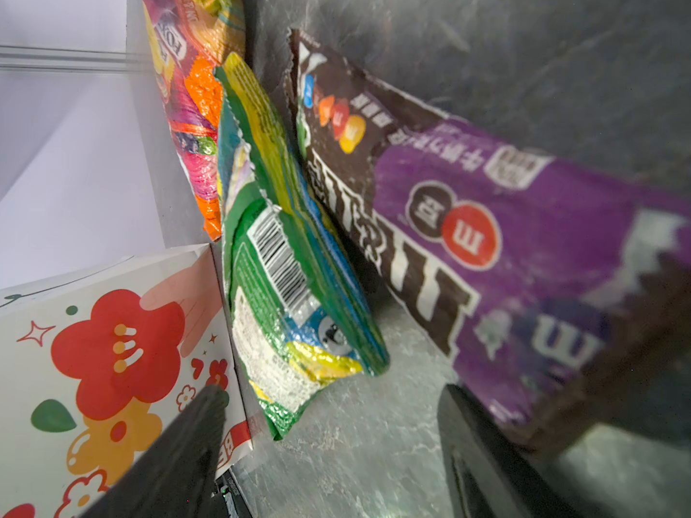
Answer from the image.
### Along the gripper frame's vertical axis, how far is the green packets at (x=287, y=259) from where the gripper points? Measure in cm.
3.3cm up.

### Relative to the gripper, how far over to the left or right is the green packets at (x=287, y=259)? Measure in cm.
1.1cm to the left.

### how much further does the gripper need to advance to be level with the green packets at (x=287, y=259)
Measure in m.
0.021m.

